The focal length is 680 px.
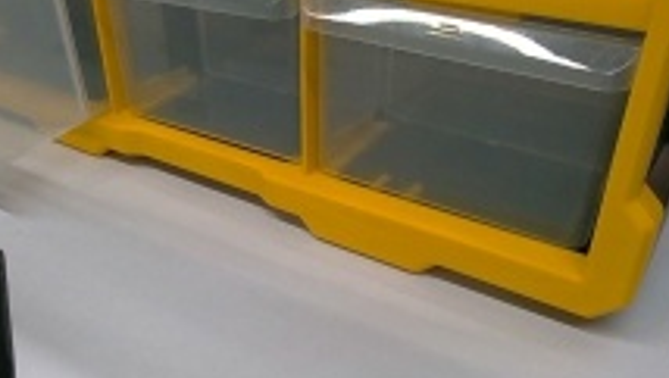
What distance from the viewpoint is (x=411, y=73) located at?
0.839ft

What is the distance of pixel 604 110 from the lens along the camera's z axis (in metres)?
0.224

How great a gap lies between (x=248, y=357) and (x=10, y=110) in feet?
0.542

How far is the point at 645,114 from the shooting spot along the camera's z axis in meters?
0.209

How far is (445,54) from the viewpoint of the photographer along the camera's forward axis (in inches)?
9.13

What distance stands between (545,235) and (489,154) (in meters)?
0.036

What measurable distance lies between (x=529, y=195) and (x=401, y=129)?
54 mm

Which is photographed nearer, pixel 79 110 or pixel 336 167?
pixel 336 167

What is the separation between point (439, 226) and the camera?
267 millimetres

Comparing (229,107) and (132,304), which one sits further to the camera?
(229,107)

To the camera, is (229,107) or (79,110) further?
(79,110)

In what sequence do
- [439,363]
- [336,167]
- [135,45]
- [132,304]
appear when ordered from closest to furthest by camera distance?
1. [439,363]
2. [132,304]
3. [336,167]
4. [135,45]

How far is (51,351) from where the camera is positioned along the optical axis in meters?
0.238

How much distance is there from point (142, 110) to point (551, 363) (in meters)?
0.226

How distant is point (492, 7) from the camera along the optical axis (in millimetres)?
221

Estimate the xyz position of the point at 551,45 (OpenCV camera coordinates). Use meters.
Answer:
(0.065, -0.043, 0.215)

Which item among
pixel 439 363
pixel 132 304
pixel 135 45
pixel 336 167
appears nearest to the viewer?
pixel 439 363

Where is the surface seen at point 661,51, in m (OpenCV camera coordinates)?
(0.090, -0.038, 0.198)

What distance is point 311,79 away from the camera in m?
0.276

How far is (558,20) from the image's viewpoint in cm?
21.7

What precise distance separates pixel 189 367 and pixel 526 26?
158mm

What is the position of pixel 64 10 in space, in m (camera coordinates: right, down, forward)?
(-0.125, -0.083, 0.308)

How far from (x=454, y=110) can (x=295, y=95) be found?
0.233ft
